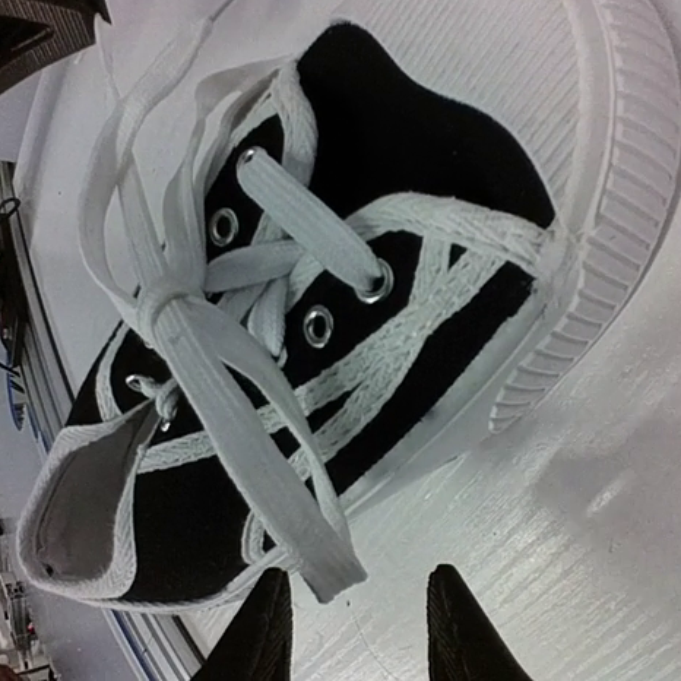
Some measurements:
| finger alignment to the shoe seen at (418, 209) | 0.3 inches to the right, 2.7 inches up |
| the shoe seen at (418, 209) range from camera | 3.4 inches |
